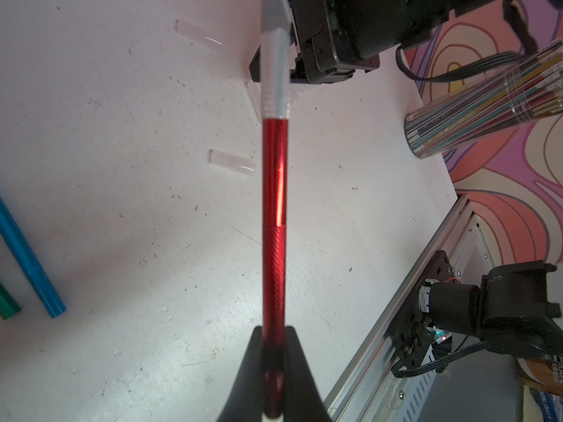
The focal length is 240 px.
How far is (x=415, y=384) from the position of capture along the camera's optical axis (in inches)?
12.74

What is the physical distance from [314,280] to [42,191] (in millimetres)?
232

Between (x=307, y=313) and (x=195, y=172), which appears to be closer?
(x=195, y=172)

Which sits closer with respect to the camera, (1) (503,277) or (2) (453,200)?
(1) (503,277)

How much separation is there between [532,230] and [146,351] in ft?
2.231

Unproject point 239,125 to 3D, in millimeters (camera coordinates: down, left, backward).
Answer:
(-79, 42, -229)

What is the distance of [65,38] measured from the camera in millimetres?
158

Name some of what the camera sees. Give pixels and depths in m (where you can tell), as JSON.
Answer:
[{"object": "red knife", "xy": [273, 219]}, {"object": "sticks", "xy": [492, 98], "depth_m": 0.330}, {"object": "blue knife", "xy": [11, 237], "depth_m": 0.127}]

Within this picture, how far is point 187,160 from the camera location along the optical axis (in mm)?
195

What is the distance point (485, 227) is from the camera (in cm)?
54.6

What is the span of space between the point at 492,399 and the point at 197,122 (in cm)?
64.2

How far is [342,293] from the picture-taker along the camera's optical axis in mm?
277

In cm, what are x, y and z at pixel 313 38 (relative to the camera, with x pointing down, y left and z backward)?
(-11.8, -2.3, -17.1)

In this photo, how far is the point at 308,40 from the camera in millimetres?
176

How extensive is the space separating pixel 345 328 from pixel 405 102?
1.265 ft

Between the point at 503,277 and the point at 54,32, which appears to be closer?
the point at 54,32

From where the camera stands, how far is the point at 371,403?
0.275 m

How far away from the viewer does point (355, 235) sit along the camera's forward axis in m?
0.306
